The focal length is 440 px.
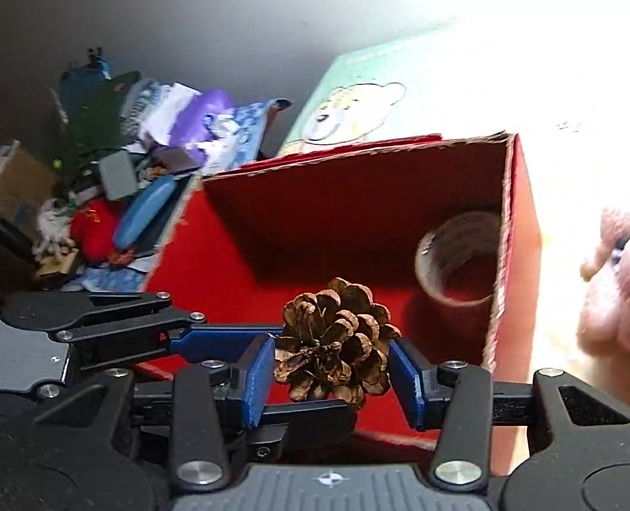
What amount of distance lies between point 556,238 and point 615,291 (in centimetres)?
9.0

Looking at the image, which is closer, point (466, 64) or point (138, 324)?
point (138, 324)

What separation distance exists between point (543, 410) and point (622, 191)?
26.1 cm

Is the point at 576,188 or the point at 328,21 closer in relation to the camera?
the point at 576,188

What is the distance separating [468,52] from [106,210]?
689mm

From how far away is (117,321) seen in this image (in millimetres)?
171

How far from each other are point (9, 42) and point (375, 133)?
123.3 centimetres

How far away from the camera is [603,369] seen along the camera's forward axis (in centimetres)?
25.5

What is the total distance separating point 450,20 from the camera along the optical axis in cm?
58.4

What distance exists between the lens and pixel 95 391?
0.265 ft

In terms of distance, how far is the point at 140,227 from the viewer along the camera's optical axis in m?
0.71

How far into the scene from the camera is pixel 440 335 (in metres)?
0.34

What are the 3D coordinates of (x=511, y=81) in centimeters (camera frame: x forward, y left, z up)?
(46.3, -23.6, 20.8)

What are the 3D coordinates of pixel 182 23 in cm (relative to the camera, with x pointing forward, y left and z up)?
(78.0, 27.4, 46.8)

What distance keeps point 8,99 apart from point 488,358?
1.80 meters

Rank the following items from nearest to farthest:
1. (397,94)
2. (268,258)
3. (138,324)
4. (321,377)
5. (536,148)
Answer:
1. (321,377)
2. (138,324)
3. (536,148)
4. (268,258)
5. (397,94)

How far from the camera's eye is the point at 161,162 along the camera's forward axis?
802 mm

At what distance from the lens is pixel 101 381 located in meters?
0.09

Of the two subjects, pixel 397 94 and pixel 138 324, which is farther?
pixel 397 94

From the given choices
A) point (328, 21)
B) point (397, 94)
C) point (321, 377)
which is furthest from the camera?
point (328, 21)

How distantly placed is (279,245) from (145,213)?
1.135ft

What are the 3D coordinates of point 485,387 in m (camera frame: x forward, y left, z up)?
(0.086, -0.036, -0.028)

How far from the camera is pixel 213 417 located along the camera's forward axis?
7.4 centimetres
